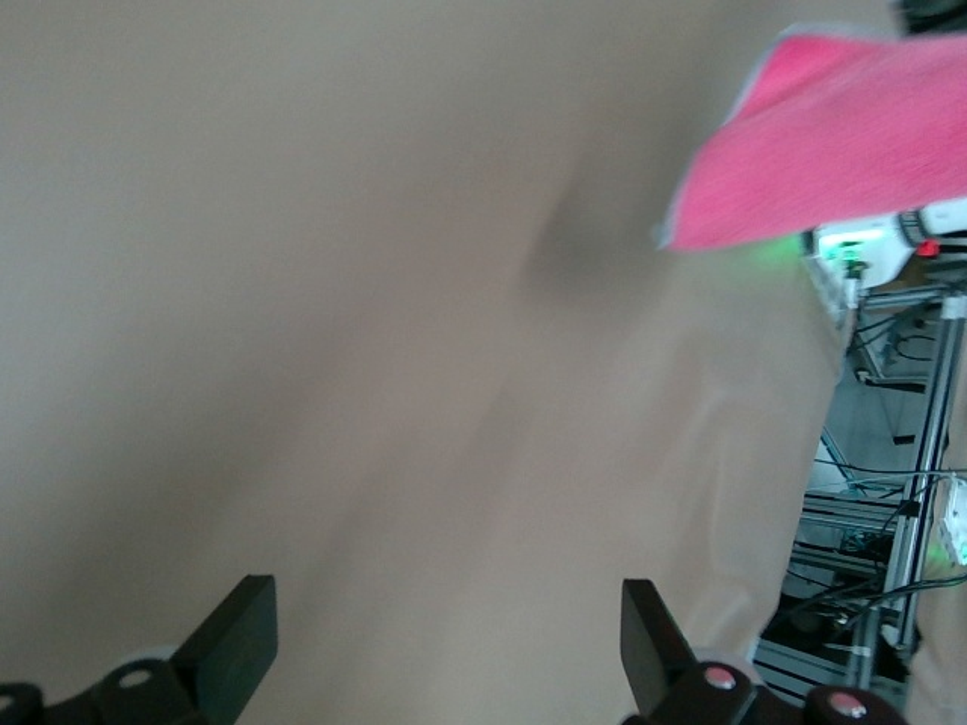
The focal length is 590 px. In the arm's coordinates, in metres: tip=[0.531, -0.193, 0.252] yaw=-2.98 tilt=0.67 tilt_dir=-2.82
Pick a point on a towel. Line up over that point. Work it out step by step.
Towel: pixel (843, 129)
Where the gripper would land: (223, 478)
Gap right in the picture ≈ 0.275 m
Gap up in the picture ≈ 0.198 m
Picture right, in the arm's axes = (cos(yaw), sin(yaw)) = (cos(-2.98), sin(-2.98)) = (-0.987, -0.161)
Picture up, in the arm's axes = (-sin(yaw), cos(yaw)) = (0.161, -0.987)
Move = gap right × picture right + gap up × picture up = 0.275 × (-0.987, -0.161) + 0.198 × (0.161, -0.987) = (-0.240, -0.240) m
New position = tip + move = (0.531, -0.193) + (-0.240, -0.240) = (0.291, -0.433) m
Length of the move = √((-0.240)² + (-0.240)²) = 0.339 m
Already lined up (within 0.02 m)? 0.339 ≥ 0.02, so no
